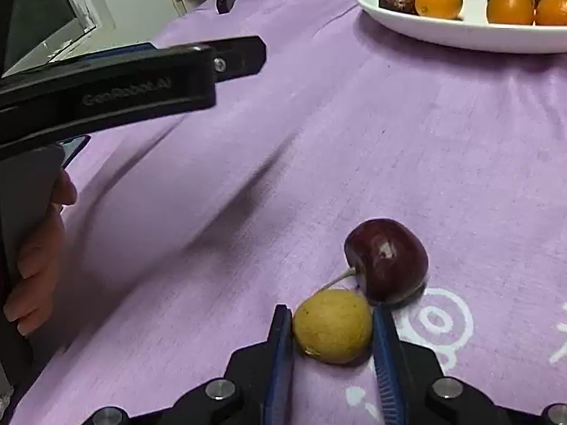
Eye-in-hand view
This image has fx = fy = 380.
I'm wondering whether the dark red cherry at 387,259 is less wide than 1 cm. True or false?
false
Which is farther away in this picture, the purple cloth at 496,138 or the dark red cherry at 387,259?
the purple cloth
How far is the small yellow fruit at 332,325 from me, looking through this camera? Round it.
~11 cm
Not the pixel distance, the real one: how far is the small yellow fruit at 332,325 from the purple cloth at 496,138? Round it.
~13 cm
